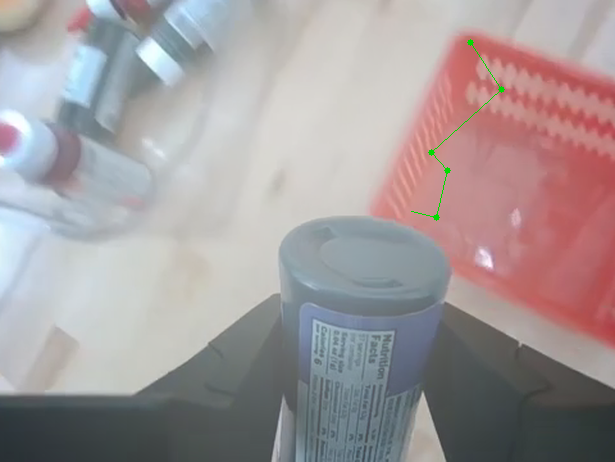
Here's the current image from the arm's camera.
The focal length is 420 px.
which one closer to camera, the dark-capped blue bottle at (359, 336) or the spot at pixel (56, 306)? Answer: In this photo, of the dark-capped blue bottle at (359, 336) and the spot at pixel (56, 306), the one closer to the camera is the dark-capped blue bottle at (359, 336).
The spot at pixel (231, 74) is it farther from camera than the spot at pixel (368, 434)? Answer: yes
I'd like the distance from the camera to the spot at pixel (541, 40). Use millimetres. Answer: The distance between the camera and the spot at pixel (541, 40) comes out to 250mm.
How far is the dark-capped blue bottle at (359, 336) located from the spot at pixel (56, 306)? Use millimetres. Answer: distance from the dark-capped blue bottle at (359, 336) to the spot at pixel (56, 306) is roughly 278mm
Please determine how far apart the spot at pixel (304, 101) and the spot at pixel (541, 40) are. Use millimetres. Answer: In the real scene, the spot at pixel (304, 101) and the spot at pixel (541, 40) are separated by 151mm, point to point.
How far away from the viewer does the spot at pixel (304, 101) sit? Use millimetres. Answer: The spot at pixel (304, 101) is at a depth of 275mm.
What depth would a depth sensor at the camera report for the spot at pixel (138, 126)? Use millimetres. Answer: The photo places the spot at pixel (138, 126) at a depth of 283mm.
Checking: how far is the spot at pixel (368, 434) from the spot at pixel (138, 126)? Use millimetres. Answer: Taking depth into account, the spot at pixel (368, 434) and the spot at pixel (138, 126) are 262mm apart.
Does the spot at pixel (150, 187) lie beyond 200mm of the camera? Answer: yes
